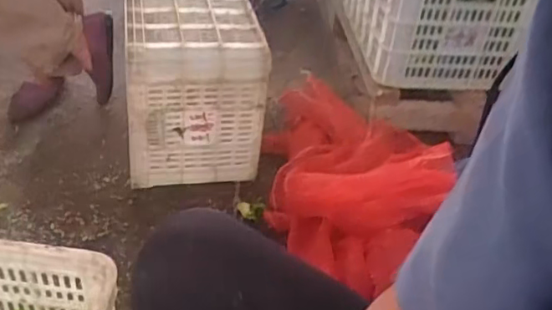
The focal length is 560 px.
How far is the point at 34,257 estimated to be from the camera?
2.382ft

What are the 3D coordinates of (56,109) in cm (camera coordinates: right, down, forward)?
(-58.0, -11.9, 143.7)

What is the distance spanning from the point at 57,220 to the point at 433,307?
0.974m

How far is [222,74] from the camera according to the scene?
1125 millimetres

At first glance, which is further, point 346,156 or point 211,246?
point 346,156

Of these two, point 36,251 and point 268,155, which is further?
point 268,155

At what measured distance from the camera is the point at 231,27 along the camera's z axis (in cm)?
117.6

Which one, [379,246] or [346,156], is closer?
[379,246]

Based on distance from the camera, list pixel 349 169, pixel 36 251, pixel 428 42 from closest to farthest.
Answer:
1. pixel 36 251
2. pixel 349 169
3. pixel 428 42

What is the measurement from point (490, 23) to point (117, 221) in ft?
3.210

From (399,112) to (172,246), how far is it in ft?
3.532

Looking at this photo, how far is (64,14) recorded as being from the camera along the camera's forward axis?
1376mm

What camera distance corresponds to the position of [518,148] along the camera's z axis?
0.305m

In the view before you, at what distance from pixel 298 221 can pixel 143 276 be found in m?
0.573

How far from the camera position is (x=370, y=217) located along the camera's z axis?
1.002 meters

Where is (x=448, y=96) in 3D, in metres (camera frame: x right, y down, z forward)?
(0.433, -0.149, 1.486)

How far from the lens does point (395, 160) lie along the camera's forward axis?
121.9 centimetres

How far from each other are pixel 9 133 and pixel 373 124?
0.912 m

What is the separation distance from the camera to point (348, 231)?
1012mm

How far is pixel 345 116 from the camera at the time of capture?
1477 mm

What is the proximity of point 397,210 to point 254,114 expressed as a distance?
14.83 inches

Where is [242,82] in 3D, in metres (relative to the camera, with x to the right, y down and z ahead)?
(-0.068, -0.148, 1.150)

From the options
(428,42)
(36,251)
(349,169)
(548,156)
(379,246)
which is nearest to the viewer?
(548,156)
